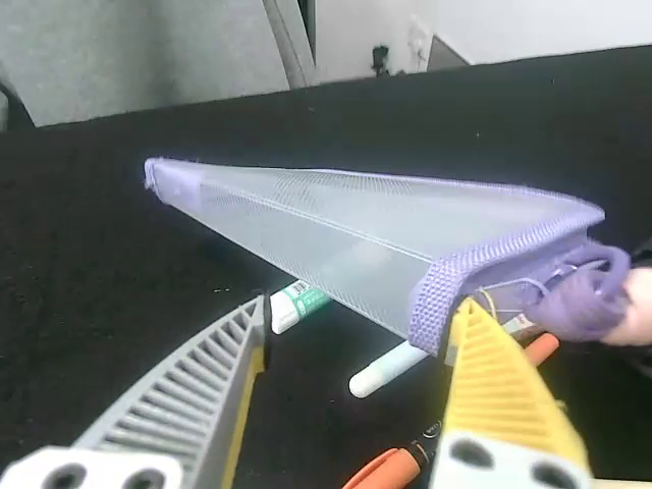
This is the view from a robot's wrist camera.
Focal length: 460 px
Is the camera more than 200 millimeters away from the spot at pixel column 82, row 364? -> Yes
How far does the camera sit from the spot at pixel column 179, row 121, in millimeters? -> 381
how far away is the spot at pixel column 347, row 334 from the camera in this shot
Give it in millimeters. -> 259
So how far away from us is the spot at pixel column 25, row 199 in this picture, in millimeters? -> 337
How far is the spot at pixel column 103, row 134 from where the picture was taken, in millimeters? -> 375
How far is the spot at pixel column 290, row 155 from where the picture was taken, in millimeters? -> 356
For this image, determine the depth of the spot at pixel column 161, row 53. Give it in millimeters. -> 409
